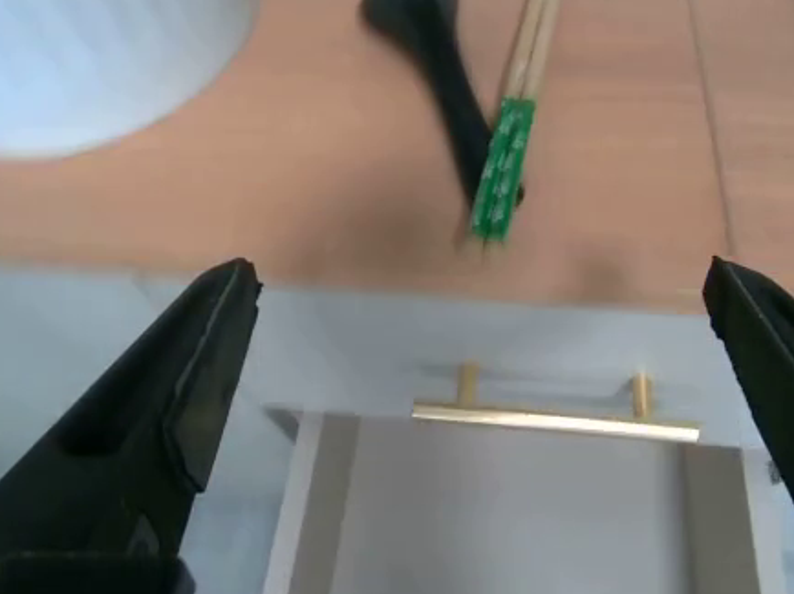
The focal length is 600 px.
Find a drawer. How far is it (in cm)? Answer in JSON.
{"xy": [445, 514], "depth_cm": 57.9}
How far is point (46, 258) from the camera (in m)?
0.239
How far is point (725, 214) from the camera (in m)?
0.230
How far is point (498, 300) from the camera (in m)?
0.217
